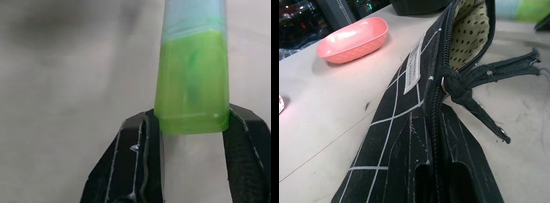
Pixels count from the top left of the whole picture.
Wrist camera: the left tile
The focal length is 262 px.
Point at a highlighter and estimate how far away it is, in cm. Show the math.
Position in the image: (194, 28)
Edges: (162, 31), (226, 31)
Apparent size = 226 - 162 = 64 px
Physical size ≈ 2.4 cm
Depth = focal length · physical size / apparent size = 262 · 2.4 / 64 = 9.8 cm
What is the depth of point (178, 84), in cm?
8.6
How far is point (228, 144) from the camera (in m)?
0.083
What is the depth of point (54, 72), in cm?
13.4
